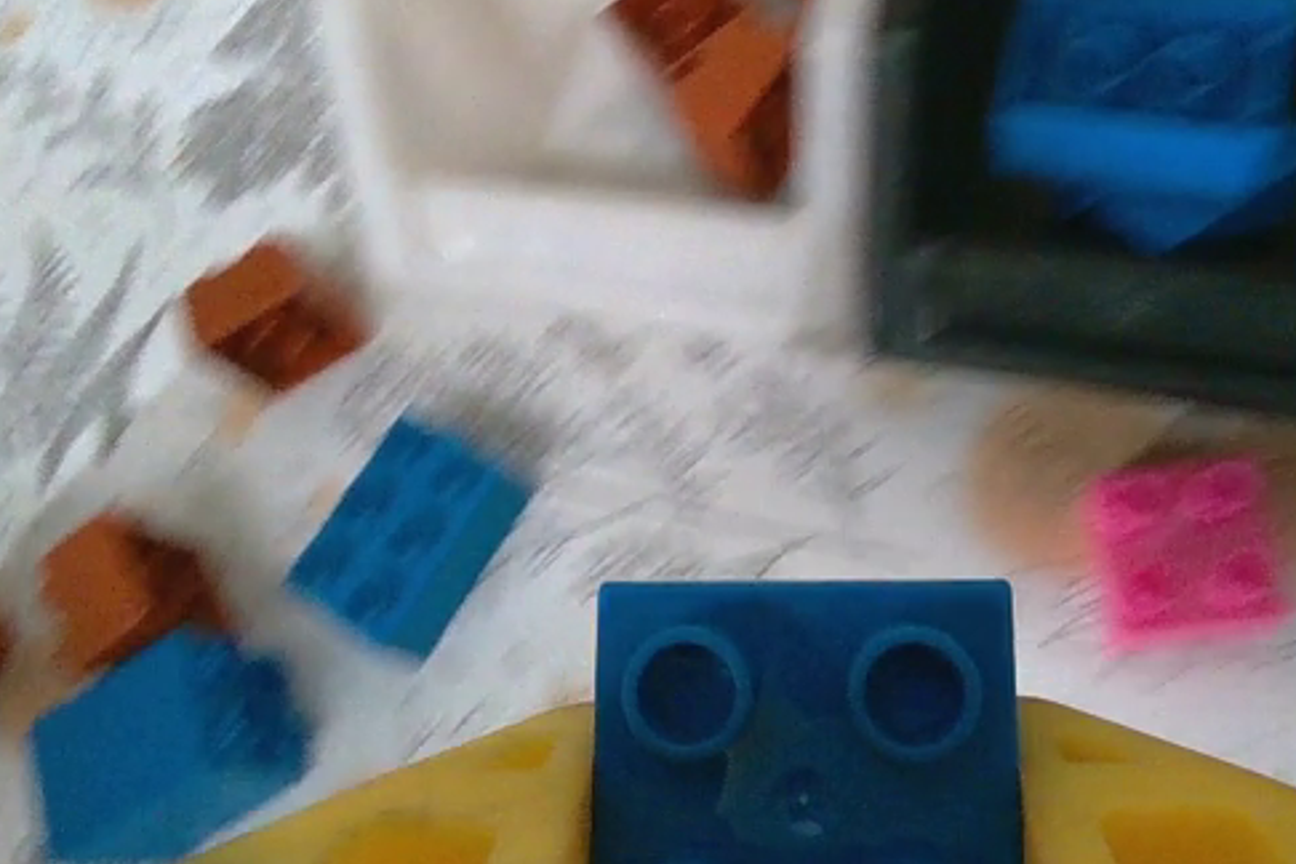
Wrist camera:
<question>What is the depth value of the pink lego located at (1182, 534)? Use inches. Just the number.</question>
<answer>7.6</answer>
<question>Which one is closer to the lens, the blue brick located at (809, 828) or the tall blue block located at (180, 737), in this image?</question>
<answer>blue brick</answer>
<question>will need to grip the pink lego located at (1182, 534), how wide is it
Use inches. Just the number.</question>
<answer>1.2</answer>
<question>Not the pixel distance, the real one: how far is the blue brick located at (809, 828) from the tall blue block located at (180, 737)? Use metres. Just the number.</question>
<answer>0.188</answer>
